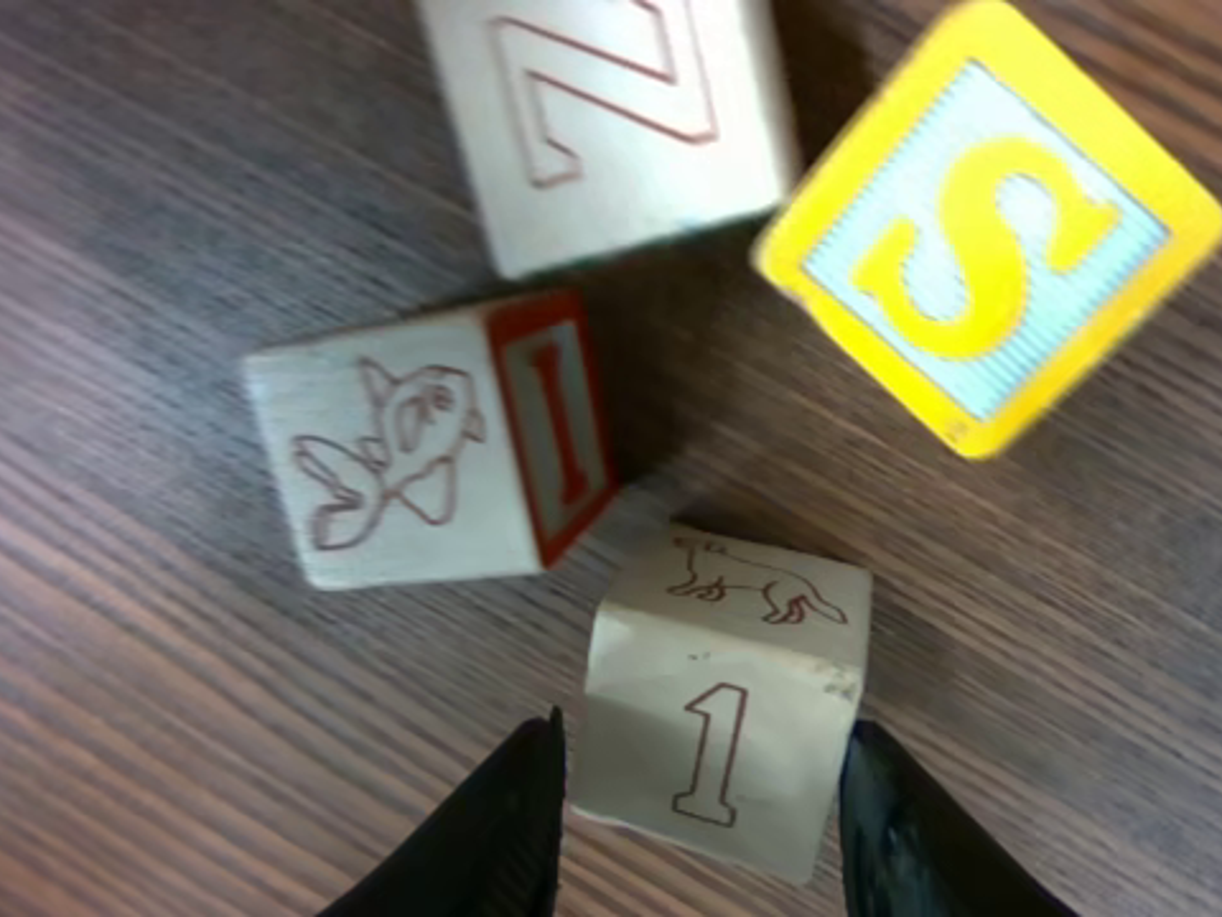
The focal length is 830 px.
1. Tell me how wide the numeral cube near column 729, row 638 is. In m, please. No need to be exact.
Probably around 0.03 metres.
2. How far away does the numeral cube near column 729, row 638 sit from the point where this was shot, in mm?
Roughly 90 millimetres.
